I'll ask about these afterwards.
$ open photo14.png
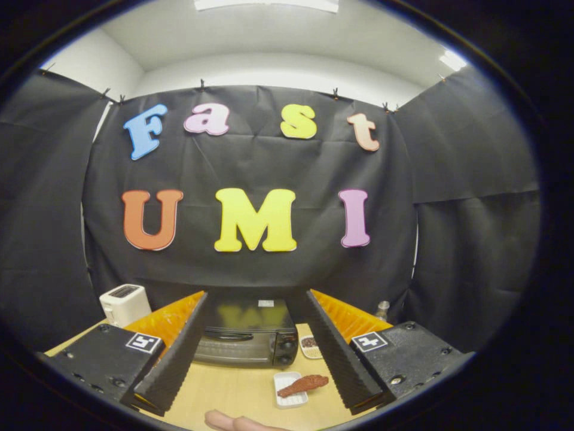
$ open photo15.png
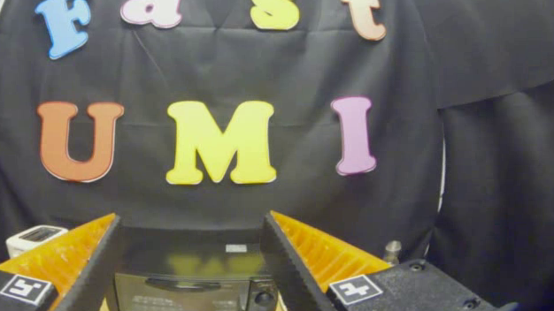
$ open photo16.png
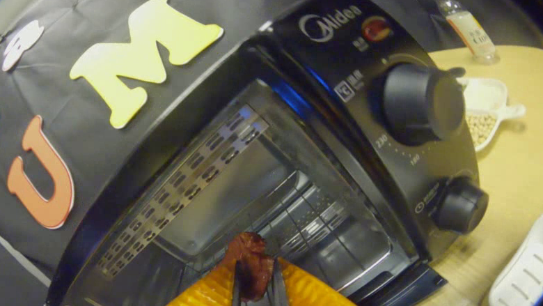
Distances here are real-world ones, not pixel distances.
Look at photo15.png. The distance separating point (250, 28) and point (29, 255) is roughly 98 centimeters.
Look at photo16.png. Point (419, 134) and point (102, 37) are 68 centimeters apart.
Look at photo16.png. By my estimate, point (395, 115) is 7 centimeters from the camera.
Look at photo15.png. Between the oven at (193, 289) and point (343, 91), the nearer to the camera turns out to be the oven at (193, 289).
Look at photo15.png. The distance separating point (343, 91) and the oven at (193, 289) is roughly 82 centimeters.
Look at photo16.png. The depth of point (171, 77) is 42 centimeters.
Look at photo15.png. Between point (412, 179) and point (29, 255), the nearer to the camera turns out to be point (29, 255).
